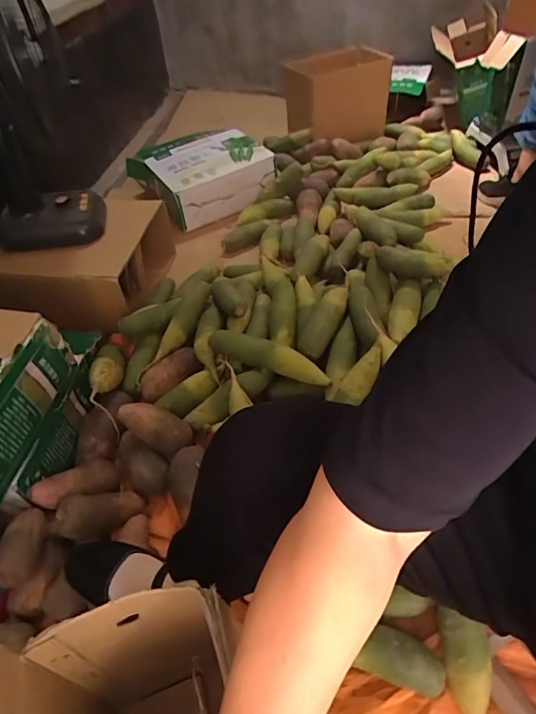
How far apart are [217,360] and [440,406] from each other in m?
0.74

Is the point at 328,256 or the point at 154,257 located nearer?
the point at 328,256

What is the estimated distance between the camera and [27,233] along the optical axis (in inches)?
41.83

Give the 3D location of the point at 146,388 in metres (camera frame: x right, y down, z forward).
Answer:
(-0.250, 0.064, 0.920)

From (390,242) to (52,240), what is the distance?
2.697ft

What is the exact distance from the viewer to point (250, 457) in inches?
14.45

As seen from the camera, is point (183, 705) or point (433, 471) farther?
point (183, 705)

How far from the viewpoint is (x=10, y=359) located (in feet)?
2.18

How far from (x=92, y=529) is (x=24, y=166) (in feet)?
3.09

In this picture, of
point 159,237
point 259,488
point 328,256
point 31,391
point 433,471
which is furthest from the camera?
point 159,237

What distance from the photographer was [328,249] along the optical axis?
117.7 cm

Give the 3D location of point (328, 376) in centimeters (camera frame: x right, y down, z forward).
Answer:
(11.9, 3.9, 87.3)

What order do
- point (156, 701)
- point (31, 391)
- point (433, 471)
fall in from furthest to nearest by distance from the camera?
point (31, 391) → point (156, 701) → point (433, 471)

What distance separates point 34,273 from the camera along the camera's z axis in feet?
3.34

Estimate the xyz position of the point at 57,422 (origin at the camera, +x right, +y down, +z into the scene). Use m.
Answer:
(-0.387, 0.121, 0.819)

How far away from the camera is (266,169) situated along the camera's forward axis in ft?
4.88

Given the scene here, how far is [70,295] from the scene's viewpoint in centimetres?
109.6

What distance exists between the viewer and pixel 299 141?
1.69 m

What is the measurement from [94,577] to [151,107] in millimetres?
2144

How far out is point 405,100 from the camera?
1.88m

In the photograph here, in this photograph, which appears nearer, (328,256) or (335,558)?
(335,558)

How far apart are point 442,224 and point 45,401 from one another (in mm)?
1193

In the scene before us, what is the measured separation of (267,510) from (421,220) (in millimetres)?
1202
